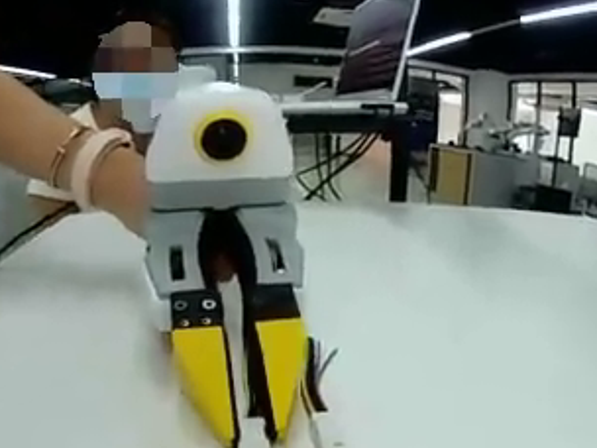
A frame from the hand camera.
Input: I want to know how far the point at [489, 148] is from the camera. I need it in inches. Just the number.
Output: 197
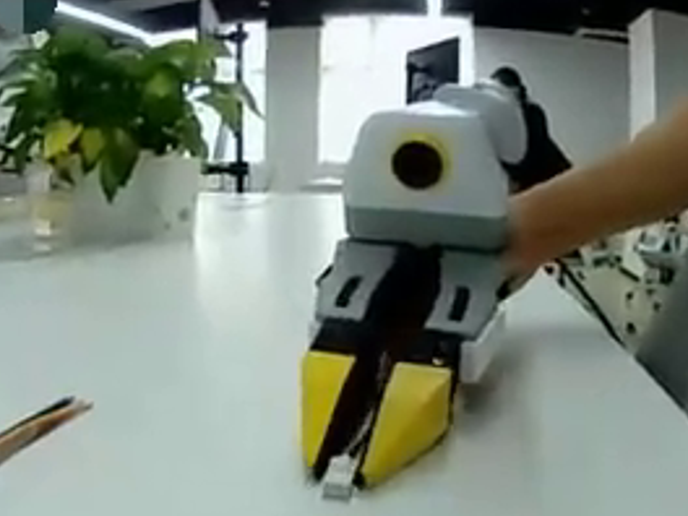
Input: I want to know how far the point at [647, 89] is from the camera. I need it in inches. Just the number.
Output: 170
